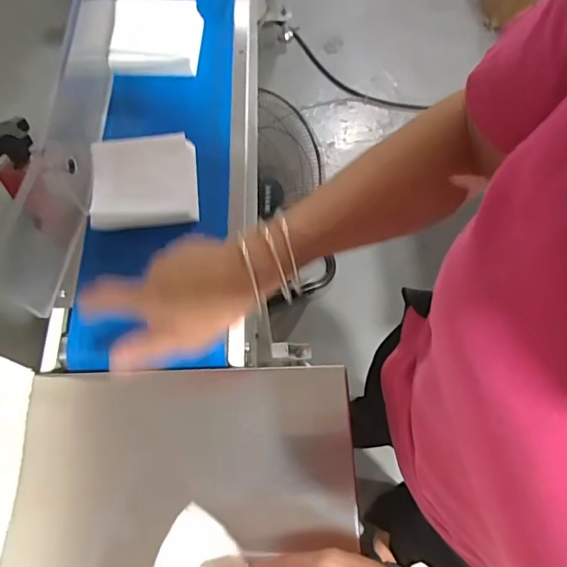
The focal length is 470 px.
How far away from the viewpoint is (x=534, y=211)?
0.633ft

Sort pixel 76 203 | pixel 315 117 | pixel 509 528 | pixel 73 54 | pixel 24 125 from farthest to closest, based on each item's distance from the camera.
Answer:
1. pixel 315 117
2. pixel 73 54
3. pixel 76 203
4. pixel 24 125
5. pixel 509 528

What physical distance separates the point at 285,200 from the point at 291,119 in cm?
20.3

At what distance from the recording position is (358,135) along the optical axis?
1534mm

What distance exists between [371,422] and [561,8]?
1.057 metres

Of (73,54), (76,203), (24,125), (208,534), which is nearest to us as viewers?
(208,534)

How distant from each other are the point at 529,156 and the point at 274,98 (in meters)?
1.016

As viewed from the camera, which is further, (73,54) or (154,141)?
(73,54)

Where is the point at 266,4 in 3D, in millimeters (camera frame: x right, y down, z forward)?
(-61, -978, 1663)

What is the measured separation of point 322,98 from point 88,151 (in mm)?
1327

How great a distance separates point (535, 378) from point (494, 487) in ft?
0.182

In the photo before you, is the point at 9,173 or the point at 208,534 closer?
the point at 208,534

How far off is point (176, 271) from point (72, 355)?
0.202 meters

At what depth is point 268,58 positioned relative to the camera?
5.652 ft

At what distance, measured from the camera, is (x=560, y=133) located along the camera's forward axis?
196 mm

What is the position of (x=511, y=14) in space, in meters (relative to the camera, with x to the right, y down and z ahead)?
(0.785, -0.924, 1.631)

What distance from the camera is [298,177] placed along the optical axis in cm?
114.4

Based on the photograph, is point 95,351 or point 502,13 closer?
point 95,351

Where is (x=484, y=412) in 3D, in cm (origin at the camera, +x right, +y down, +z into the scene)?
(8.8, 5.6, 20.9)

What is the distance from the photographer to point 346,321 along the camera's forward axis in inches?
53.57

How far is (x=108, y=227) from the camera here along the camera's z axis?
493 millimetres

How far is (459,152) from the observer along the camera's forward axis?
1.166 ft

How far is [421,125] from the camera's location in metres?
0.367
